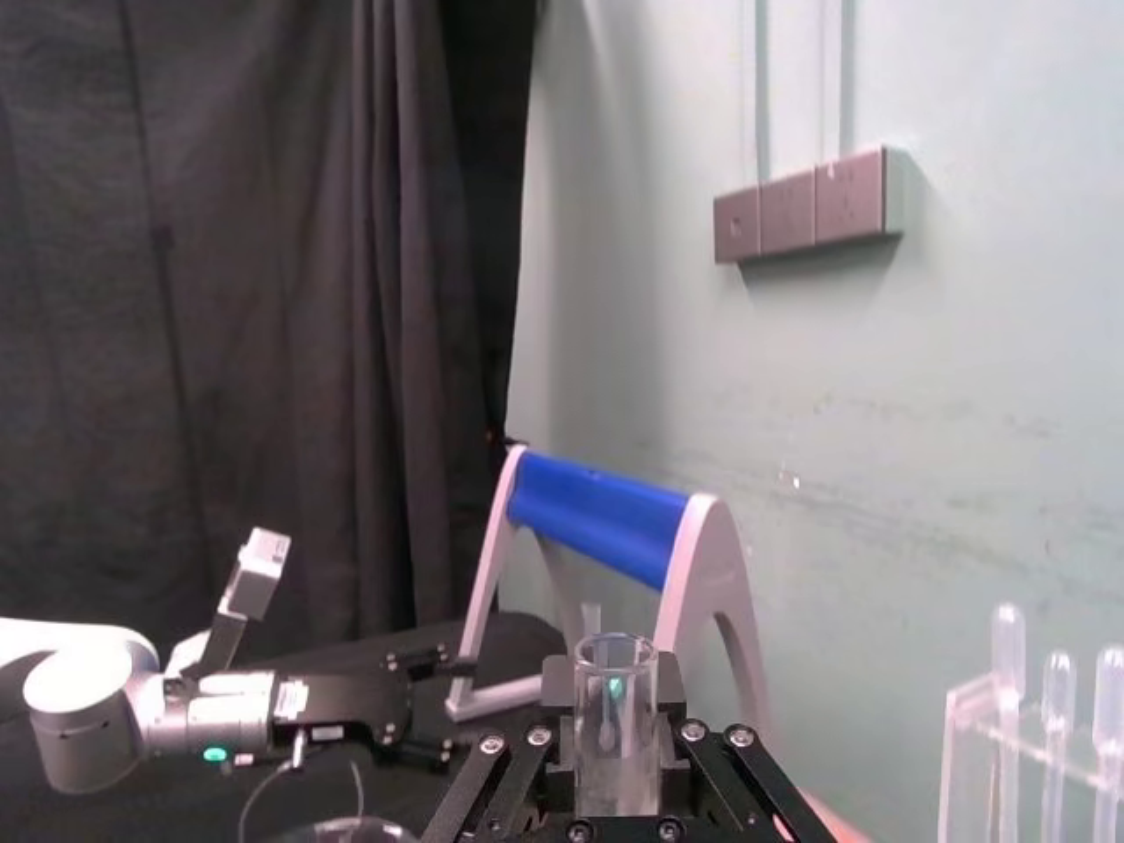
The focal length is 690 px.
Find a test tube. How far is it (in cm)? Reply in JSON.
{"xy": [619, 742], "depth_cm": 14.5}
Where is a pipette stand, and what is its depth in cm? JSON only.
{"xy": [670, 540], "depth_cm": 49.0}
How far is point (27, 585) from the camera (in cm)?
117.9
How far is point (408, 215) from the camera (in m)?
1.047
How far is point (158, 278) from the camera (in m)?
1.179
